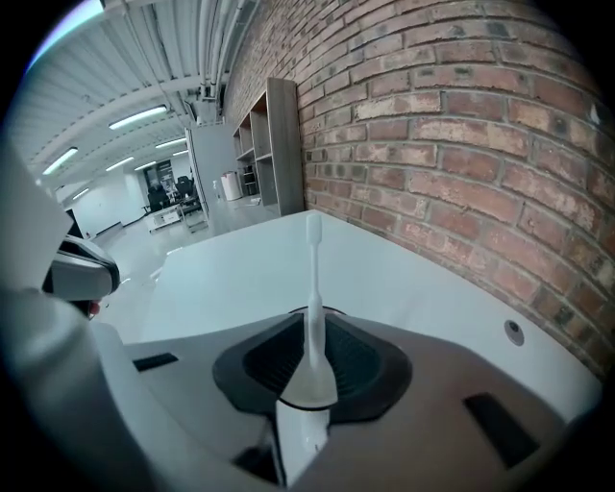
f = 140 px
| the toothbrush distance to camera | 4.1 inches. |
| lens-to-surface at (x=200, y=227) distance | 106.1 inches. |
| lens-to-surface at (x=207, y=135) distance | 41.9 inches. |
